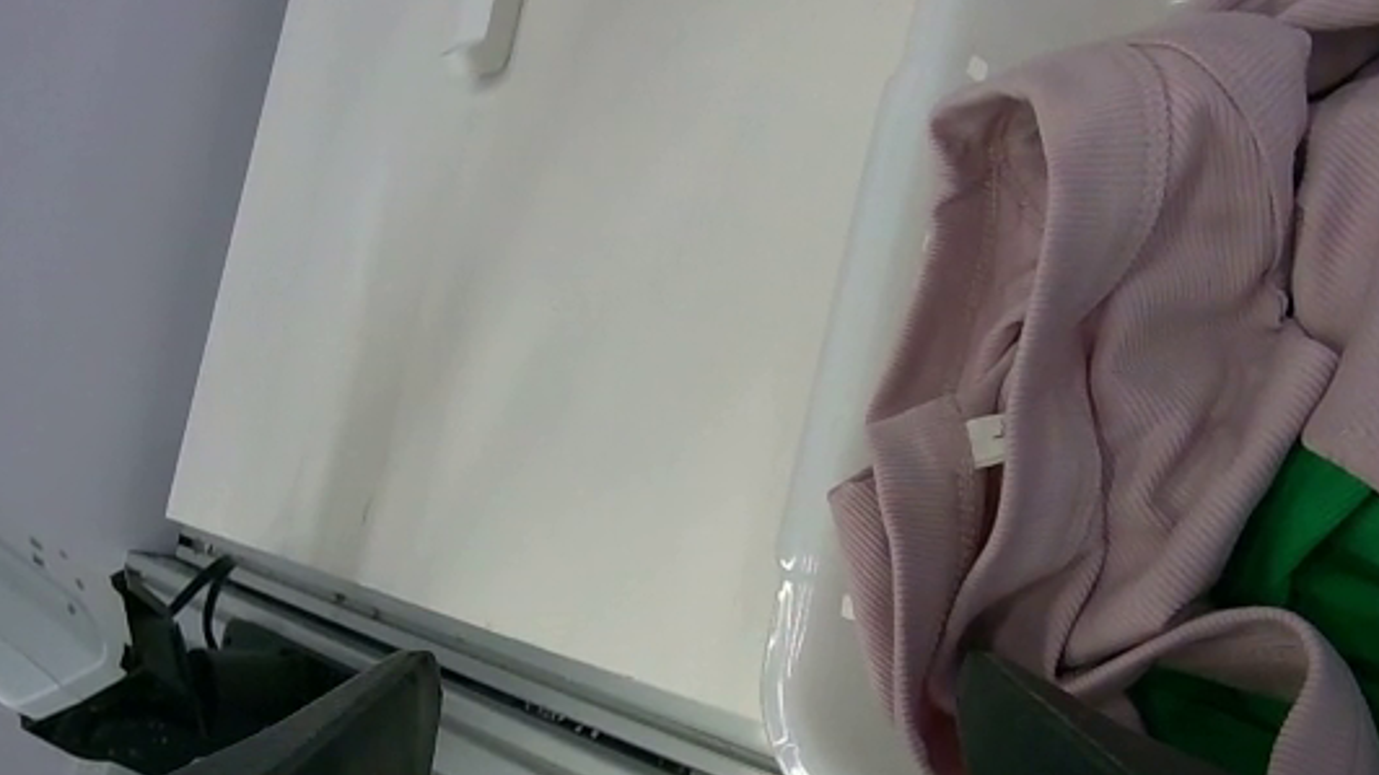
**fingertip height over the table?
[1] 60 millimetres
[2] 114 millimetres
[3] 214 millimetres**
[3]

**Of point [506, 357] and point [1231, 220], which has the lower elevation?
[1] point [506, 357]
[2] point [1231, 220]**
[1]

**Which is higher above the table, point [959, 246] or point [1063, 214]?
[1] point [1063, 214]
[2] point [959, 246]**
[1]

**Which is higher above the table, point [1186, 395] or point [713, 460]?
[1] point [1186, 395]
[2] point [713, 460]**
[1]

